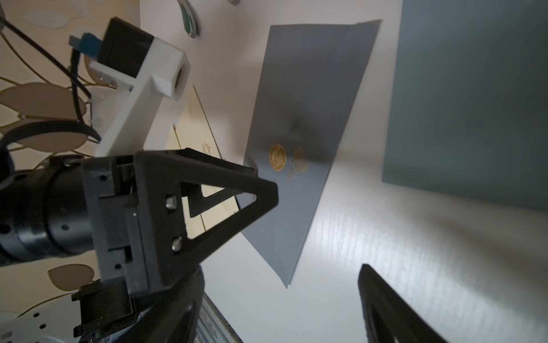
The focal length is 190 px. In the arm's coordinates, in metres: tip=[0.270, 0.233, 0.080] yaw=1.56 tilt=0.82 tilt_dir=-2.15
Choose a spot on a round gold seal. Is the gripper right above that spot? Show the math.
Round gold seal: at (276, 155)
Where the gripper would land: (342, 234)
Gap right in the picture ≈ -0.069 m
Gap up in the picture ≈ 0.057 m
Picture right, in the arm's axes = (cos(yaw), sin(yaw)) = (cos(1.56), sin(1.56)) = (0.011, 1.000)
Picture up, in the arm's axes = (-sin(yaw), cos(yaw)) = (-1.000, 0.011)
Move = gap right × picture right + gap up × picture up = -0.069 × (0.011, 1.000) + 0.057 × (-1.000, 0.011) = (-0.058, -0.068) m
Target = tip + move = (0.270, 0.233) + (-0.058, -0.068) = (0.212, 0.165) m
Distance to move = √((-0.058)² + (-0.068)²) = 0.089 m
Lined up (within 0.02 m)? 0.089 ≥ 0.02, so no
